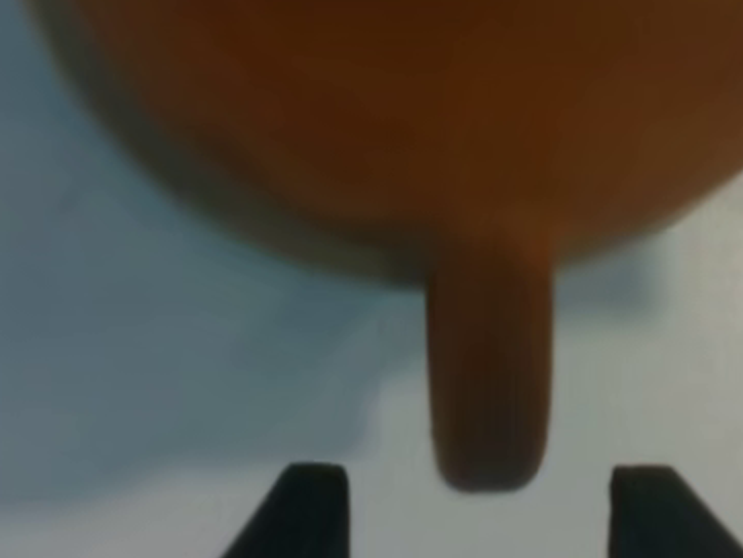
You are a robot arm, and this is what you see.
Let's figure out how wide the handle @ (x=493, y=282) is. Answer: For the handle @ (x=493, y=282), the width is 1.1 centimetres.
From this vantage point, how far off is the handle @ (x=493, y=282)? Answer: The range from the camera to the handle @ (x=493, y=282) is 11.3 centimetres.
